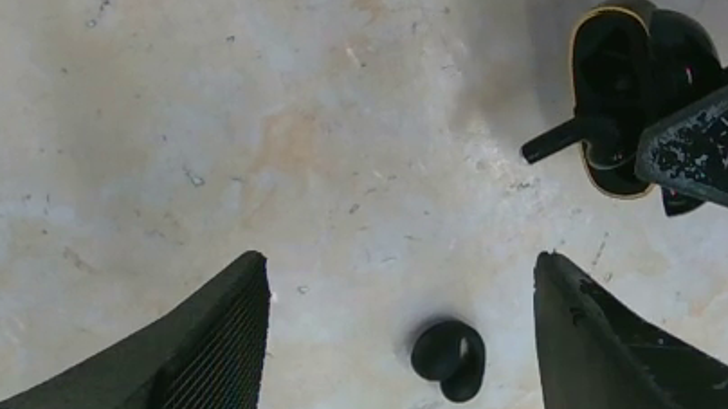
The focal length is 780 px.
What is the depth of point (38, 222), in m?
0.211
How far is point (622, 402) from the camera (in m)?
0.091
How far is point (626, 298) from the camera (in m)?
0.267
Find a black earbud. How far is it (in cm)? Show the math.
Pixel: (449, 345)
Edge pixels: (434, 381), (475, 330)
Size in the image = √((475 − 434)² + (381 − 330)²) = 65 px
Actual size ≈ 2.1 cm
Distance from the camera = focal length × actual size ÷ size in the image = 780 × 2.1 ÷ 65 = 25.2 cm
